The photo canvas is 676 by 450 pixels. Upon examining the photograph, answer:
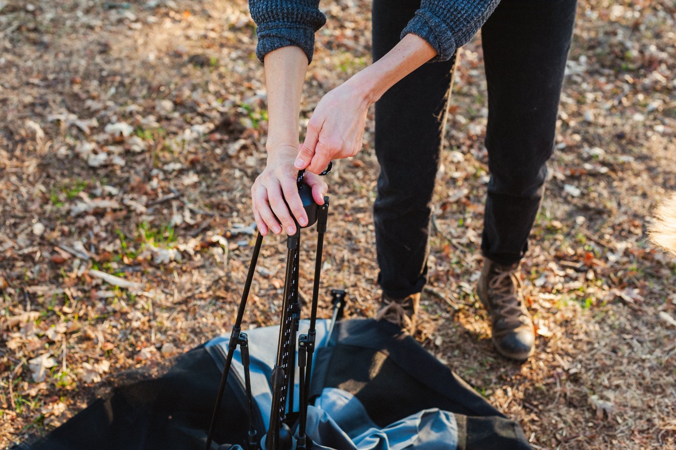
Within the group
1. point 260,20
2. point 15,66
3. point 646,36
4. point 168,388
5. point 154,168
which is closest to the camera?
point 260,20

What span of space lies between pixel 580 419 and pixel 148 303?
239 centimetres

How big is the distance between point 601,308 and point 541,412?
2.89ft

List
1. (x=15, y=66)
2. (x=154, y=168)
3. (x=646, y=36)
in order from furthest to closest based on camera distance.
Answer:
(x=646, y=36) > (x=15, y=66) > (x=154, y=168)

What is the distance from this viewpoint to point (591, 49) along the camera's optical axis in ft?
18.6

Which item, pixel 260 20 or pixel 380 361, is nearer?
pixel 260 20

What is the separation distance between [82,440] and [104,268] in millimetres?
1369

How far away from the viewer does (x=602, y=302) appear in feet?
10.4

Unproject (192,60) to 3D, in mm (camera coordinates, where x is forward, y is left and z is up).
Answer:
(5008, 1389, 1573)

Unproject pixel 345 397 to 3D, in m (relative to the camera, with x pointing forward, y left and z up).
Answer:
(2.27, -0.03, -0.75)

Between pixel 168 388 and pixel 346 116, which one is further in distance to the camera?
pixel 168 388

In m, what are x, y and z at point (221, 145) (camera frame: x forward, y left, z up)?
(4.22, 0.93, 0.64)

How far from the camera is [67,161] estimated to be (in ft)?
12.8

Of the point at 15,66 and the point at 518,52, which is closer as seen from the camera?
the point at 518,52

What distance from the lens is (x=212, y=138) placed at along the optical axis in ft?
13.8

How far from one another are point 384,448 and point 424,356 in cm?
57

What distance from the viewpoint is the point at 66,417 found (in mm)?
2258

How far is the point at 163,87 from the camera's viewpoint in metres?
4.64

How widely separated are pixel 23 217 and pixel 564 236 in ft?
12.0

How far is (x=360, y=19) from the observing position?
6.02 m

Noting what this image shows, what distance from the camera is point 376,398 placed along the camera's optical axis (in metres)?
2.30

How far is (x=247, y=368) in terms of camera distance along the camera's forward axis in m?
1.74

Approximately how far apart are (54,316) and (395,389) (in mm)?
1948
